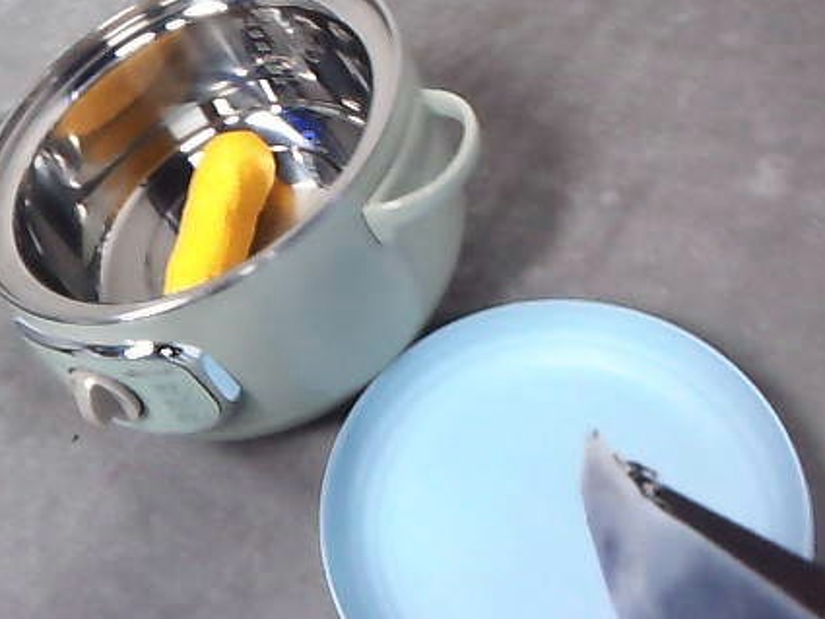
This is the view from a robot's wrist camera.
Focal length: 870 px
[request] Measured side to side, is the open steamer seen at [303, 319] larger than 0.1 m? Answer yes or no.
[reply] Yes.
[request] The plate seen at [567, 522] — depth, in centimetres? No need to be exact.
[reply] Around 39 cm.
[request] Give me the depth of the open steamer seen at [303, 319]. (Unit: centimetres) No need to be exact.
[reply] Its depth is about 39 cm.
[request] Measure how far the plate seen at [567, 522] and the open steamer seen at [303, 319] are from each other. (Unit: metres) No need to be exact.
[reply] ~0.15 m
